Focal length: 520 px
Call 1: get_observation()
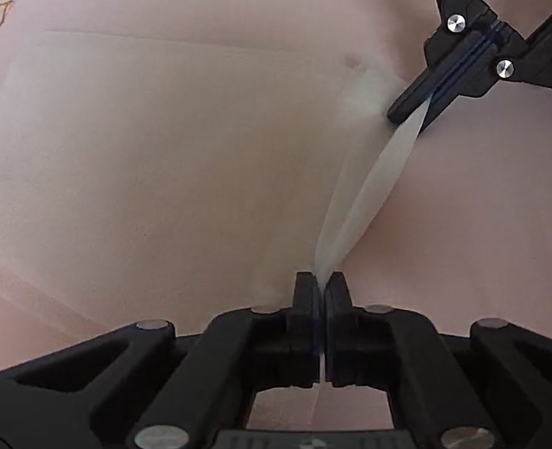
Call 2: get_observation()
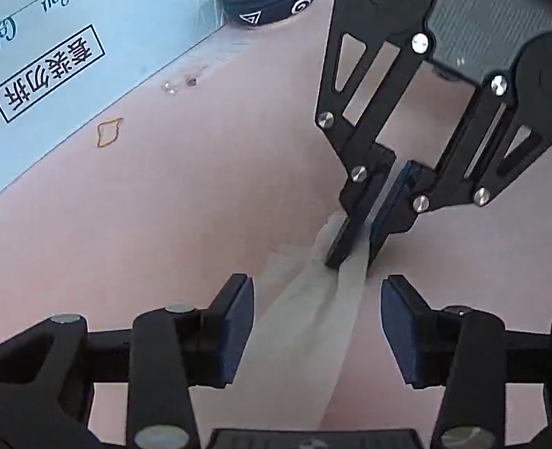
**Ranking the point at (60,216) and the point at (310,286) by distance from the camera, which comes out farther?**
The point at (60,216), it's more distant.

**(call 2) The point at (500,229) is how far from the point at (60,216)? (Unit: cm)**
It comes to 31.4 cm.

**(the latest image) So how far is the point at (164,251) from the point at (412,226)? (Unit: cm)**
~14.6 cm

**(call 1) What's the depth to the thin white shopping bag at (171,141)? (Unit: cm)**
It's 23.4 cm away.

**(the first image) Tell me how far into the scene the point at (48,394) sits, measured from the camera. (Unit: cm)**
7.0 cm or so.

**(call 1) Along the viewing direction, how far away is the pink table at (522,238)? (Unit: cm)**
I'd estimate 17.4 cm.

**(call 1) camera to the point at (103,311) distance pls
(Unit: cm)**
18.7 cm from the camera.

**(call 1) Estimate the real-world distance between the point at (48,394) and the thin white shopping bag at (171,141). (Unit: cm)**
~17.7 cm

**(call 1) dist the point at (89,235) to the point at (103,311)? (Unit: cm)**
That's roughly 3.9 cm.

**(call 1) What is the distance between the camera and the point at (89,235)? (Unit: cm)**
It's 21.0 cm away.

